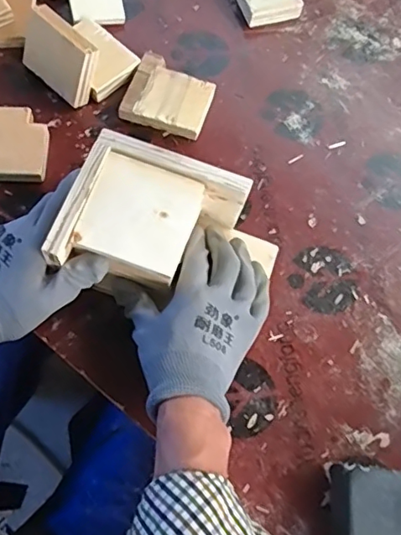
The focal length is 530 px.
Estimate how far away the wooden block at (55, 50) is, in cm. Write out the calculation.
Edges: (36, 5), (80, 107)
Real size ≈ 12.1 cm
Apparent size = √((80 − 36)² + (107 − 5)²) = 111 px
Distance = focal length × real size / apparent size = 530 × 12.1 / 111 = 57.8 cm
